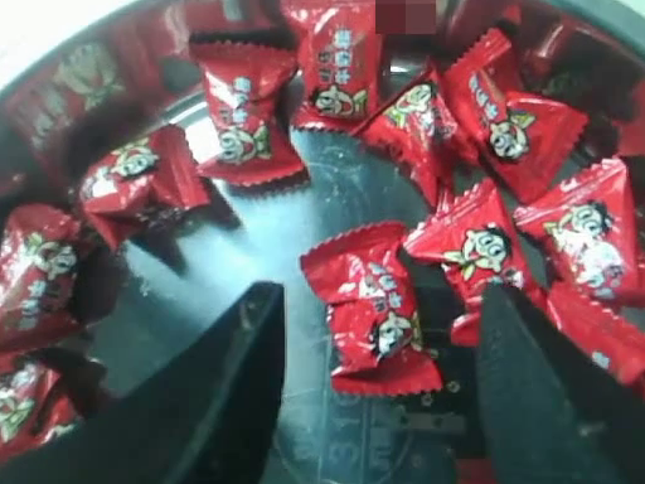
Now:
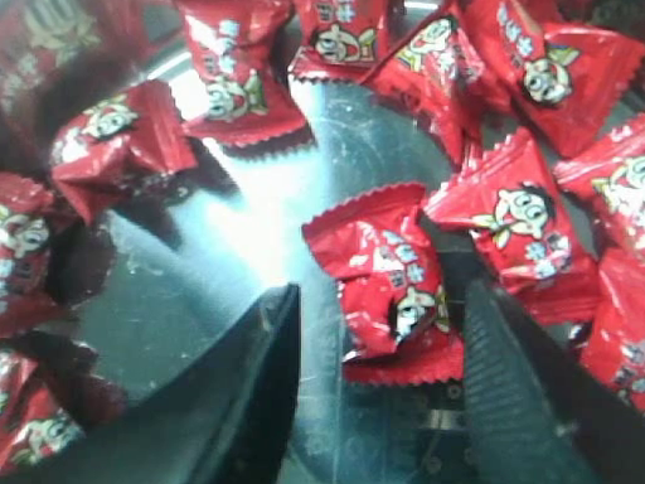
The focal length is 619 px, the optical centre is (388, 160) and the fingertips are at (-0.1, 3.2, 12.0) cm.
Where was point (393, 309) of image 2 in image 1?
[375, 330]
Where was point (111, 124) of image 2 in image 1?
[137, 164]
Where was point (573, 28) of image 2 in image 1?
[530, 98]
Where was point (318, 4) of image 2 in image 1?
[320, 68]
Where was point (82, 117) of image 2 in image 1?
[110, 158]
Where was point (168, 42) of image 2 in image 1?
[183, 92]
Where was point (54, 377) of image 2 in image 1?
[73, 387]
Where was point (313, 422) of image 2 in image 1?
[300, 431]
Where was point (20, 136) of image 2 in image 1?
[49, 172]
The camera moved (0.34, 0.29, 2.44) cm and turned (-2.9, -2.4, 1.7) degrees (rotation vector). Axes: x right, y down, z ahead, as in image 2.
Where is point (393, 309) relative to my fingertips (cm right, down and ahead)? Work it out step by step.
Same point in image 1: (375, 330)
Lens distortion: small, but there's too little parallax to triangulate reliably
Depth: about 12.8 cm
Right of the camera = (x - centre x) * depth / focal length = (393 - 388) * 12.8 / 619 = 0.1 cm
Down from the camera = (y - centre y) * depth / focal length = (309 - 160) * 12.8 / 619 = 3.1 cm
From the fingertips = (right, down, depth) - fingertips = (0.1, 3.1, 12.8) - (-0.1, 3.2, 12.0) = (0.2, -0.1, 0.8) cm
Between the fingers? maybe
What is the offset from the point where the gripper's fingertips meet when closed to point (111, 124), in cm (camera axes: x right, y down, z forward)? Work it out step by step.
Same point in image 1: (137, 164)
Lens distortion: small
Without the rotation = (137, 164) rotated by (2.9, 2.4, -1.7) degrees = (166, 140)
Parallax in x = 166 - 111 = 55 px
Pixels from centre = 166 - 388 = -222 px
Depth = (focal length * move right - pixels from centre * move ahead) / parallax = (619 * 0.34 - (-222) * 2.44) / 55 = (210.46 - (-541.68)) / 55 = 752.14 / 55 = 13.7 cm
Right of the camera = (x - centre x) * depth / focal length = (111 - 388) * 13.7 / 619 = -6.1 cm
Down from the camera = (y - centre y) * depth / focal length = (124 - 160) * 13.7 / 619 = -0.8 cm
From the fingertips = (right, down, depth) - fingertips = (-6.1, -0.8, 13.7) - (-0.1, 3.2, 12.0) = (-6.0, -4.0, 1.7) cm
Between the fingers? no
